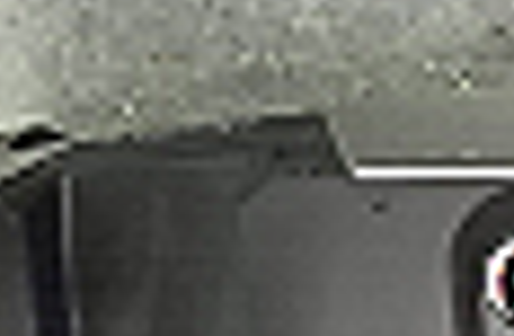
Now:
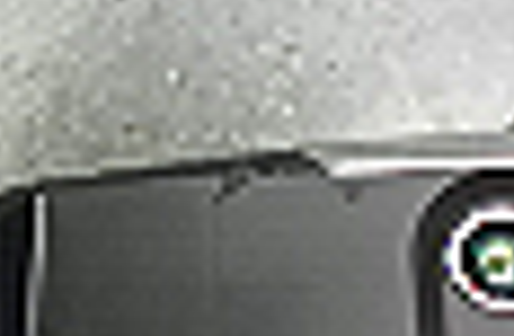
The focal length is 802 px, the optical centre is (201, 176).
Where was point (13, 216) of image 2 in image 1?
[40, 202]
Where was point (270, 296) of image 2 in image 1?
[301, 307]
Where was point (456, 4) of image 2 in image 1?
out of view
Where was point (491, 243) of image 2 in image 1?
out of view
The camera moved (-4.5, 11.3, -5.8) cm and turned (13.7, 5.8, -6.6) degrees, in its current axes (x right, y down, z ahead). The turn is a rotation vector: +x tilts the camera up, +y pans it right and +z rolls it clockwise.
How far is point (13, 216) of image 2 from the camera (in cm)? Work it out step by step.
In image 1: (40, 202)
Lens distortion: small
Corrected for the turn = (40, 202) rotated by (-13.7, -5.8, 6.6) degrees = (-68, 377)
Shift in y = 377 - 216 = 161 px
Pixels from centre = 377 - 176 = 201 px
Depth = (focal length * move down - pixels from centre * move ahead) / shift = (802 * 11.3 - 201 * (-5.8)) / 161 = (9062.6 - (-1165.8)) / 161 = 10228.4 / 161 = 63.5 cm
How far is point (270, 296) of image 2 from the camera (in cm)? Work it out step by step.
In image 1: (301, 307)
Lens distortion: small
Corrected for the turn = (301, 307) rotated by (-13.7, -5.8, 6.6) degrees = (195, 521)
Shift in y = 521 - 296 = 225 px
Pixels from centre = 521 - 176 = 345 px
Depth = (focal length * move down - pixels from centre * move ahead) / shift = (802 * 11.3 - 345 * (-5.8)) / 225 = (9062.6 - (-2001)) / 225 = 11063.6 / 225 = 49.2 cm
